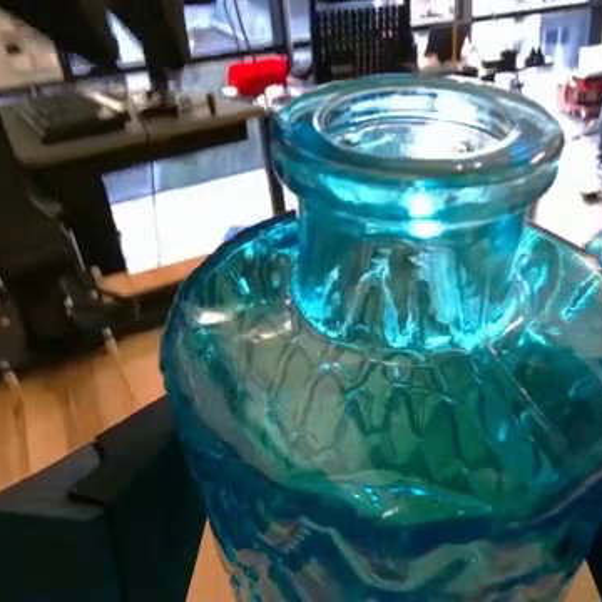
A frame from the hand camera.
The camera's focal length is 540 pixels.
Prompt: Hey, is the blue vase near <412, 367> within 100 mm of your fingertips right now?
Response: yes

